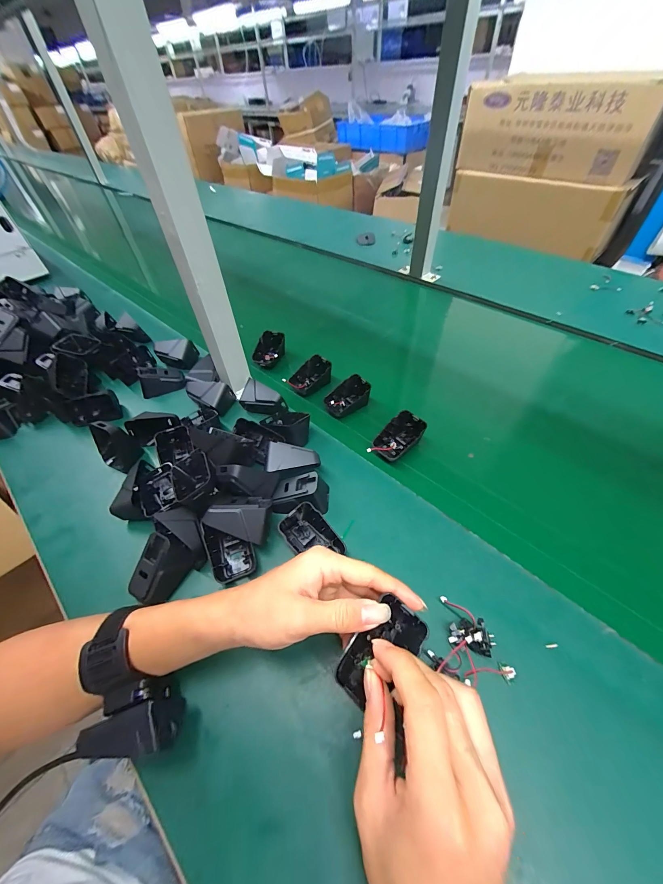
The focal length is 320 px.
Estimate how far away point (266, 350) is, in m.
0.591
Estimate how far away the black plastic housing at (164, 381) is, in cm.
53.7
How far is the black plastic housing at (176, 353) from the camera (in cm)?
57.7
